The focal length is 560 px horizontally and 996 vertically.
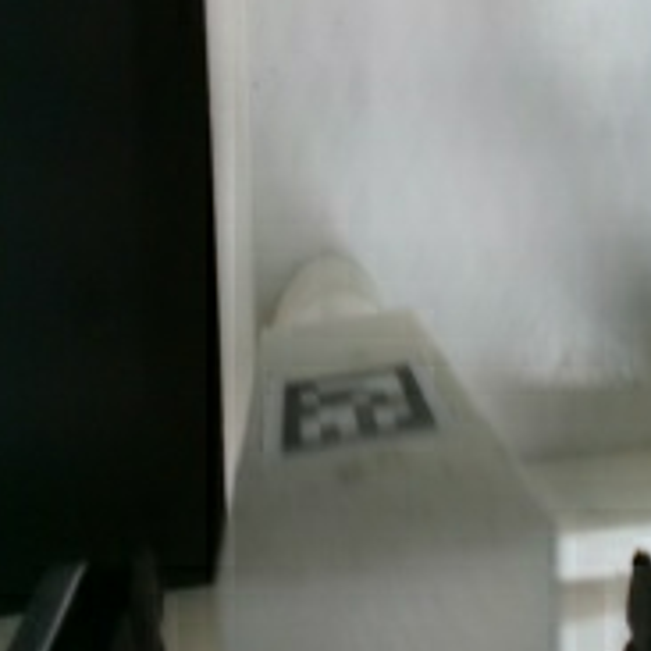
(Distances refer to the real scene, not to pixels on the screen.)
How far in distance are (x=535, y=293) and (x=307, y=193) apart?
6.6 centimetres

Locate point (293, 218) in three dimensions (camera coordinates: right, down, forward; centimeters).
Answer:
(-0.8, -1.6, 14.8)

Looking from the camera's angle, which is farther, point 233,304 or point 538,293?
point 538,293

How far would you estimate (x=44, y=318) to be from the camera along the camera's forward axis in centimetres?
14.6

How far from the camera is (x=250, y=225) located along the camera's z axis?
0.462 feet

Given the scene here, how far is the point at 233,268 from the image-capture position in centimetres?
12.4

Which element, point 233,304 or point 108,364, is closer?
point 233,304

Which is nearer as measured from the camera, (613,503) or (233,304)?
(233,304)

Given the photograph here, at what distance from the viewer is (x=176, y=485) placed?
0.155m

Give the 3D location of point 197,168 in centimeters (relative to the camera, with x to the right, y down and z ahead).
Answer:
(-3.2, -2.2, 14.4)

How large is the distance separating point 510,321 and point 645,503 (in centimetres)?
4.4

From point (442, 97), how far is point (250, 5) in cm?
5.1

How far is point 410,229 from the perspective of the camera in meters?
0.151

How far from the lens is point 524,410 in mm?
161

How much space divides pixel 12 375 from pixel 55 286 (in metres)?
0.017

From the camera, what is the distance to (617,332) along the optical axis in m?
0.160

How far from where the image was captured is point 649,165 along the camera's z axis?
0.505ft

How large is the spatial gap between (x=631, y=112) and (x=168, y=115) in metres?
0.124

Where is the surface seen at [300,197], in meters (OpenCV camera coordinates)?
(-0.007, -0.019, 0.147)

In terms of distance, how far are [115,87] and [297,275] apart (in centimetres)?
5.1

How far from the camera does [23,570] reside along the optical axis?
0.154 m
